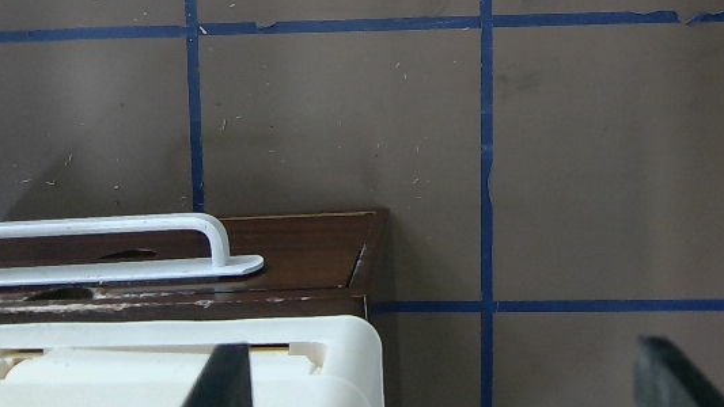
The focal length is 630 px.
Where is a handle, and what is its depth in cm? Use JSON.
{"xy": [223, 265], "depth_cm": 40.3}
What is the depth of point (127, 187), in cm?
54.0
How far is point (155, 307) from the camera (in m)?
0.33
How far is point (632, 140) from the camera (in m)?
0.52
